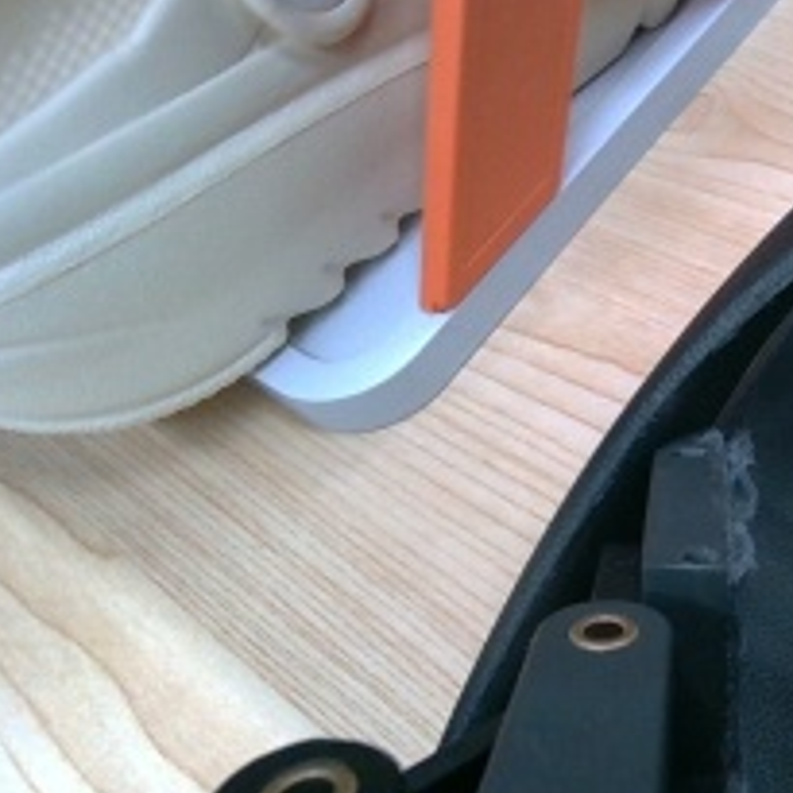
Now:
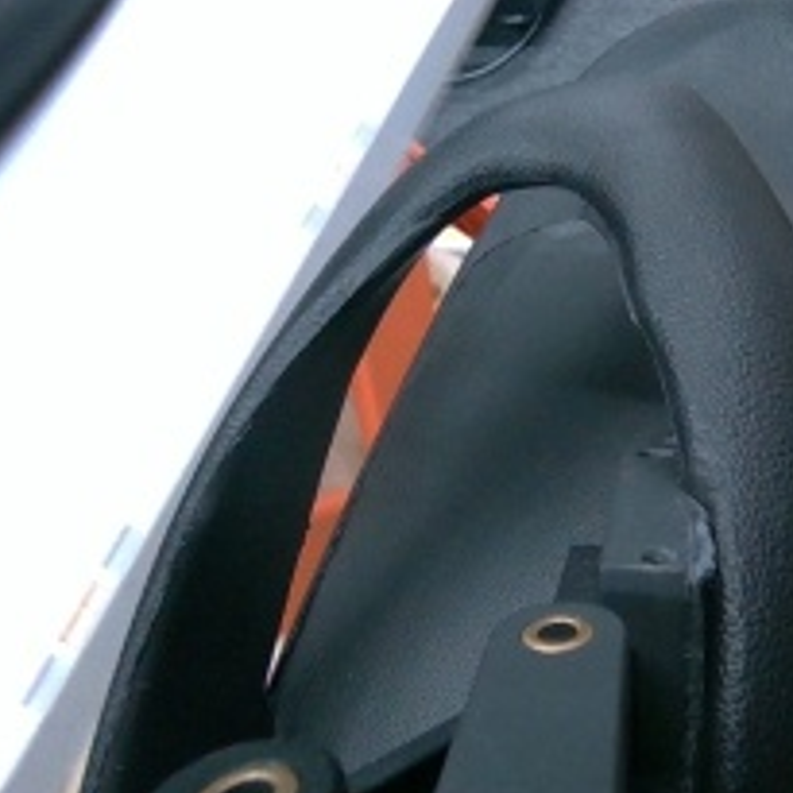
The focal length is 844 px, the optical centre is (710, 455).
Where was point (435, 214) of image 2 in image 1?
moved
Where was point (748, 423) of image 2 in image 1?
moved
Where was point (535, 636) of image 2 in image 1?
on the gripper
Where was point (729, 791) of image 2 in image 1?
moved
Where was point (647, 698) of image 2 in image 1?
on the gripper
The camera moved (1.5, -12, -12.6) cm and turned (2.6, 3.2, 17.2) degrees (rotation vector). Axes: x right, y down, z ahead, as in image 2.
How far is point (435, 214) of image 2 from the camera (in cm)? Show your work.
In image 1: it moved, so can't triangulate
Estimated depth ≈ 14.2 cm
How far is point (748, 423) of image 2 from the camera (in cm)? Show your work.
In image 1: it moved, so can't triangulate
Estimated depth ≈ 8.4 cm
